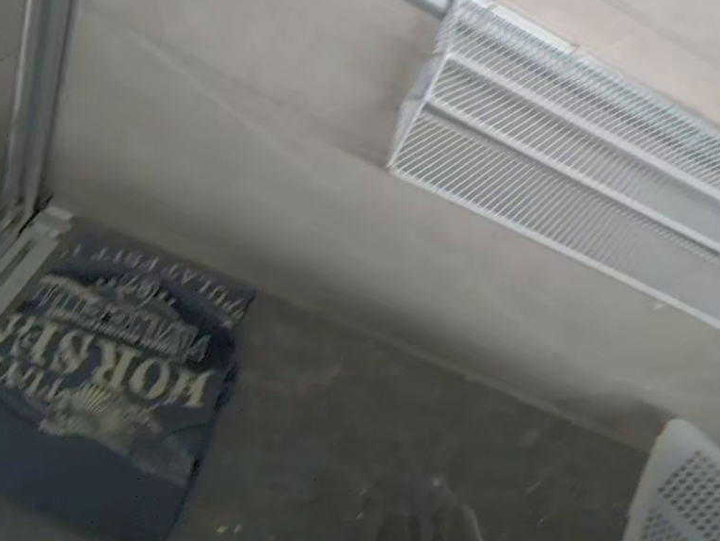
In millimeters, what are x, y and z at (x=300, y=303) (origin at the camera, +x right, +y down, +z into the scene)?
(-72, 36, 845)

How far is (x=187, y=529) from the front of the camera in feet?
1.993

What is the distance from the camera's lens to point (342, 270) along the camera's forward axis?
0.811m

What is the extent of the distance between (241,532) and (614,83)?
0.523 metres

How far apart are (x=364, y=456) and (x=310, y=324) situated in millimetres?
167

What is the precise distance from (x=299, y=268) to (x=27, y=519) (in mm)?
367

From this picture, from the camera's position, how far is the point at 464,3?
0.558 meters

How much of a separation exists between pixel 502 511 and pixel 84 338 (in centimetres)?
48.2

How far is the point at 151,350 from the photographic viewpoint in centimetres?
67.2

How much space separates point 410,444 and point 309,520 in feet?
0.500

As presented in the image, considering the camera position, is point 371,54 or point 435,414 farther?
point 435,414

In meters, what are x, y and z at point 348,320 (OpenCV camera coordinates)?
(-0.010, 0.059, 0.855)

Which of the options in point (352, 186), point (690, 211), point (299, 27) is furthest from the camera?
point (352, 186)

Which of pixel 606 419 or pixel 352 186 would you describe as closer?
pixel 352 186

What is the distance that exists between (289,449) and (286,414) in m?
0.038

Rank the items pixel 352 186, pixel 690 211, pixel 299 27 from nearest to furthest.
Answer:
pixel 690 211
pixel 299 27
pixel 352 186

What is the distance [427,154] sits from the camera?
571 mm

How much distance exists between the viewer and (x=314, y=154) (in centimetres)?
70.8

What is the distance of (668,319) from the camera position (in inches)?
30.98

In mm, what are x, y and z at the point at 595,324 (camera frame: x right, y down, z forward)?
(311, 65, 810)

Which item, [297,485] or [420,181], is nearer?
[420,181]

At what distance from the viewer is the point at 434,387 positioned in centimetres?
82.1

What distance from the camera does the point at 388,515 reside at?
0.684 meters
